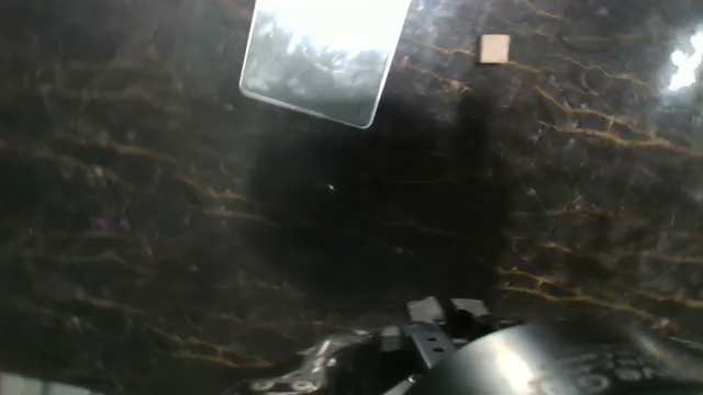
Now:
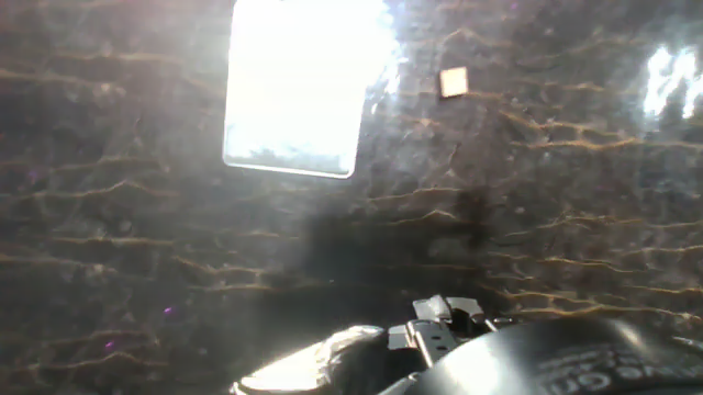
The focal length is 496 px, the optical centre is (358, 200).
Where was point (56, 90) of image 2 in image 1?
out of view
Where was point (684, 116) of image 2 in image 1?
out of view
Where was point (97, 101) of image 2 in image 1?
out of view
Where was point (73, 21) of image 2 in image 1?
out of view
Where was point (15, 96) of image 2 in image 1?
out of view
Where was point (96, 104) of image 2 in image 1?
out of view
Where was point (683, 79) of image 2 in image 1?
out of view
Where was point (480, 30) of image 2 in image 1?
out of view
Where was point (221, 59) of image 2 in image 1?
out of view
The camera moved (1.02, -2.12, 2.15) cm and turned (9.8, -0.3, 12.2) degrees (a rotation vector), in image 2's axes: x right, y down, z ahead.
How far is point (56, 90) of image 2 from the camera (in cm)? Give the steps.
Same point in image 1: out of view, so can't triangulate
Depth by eye ≈ 35.8 cm
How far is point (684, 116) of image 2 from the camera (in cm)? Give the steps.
Same point in image 1: out of view, so can't triangulate
Depth by eye ≈ 38.6 cm
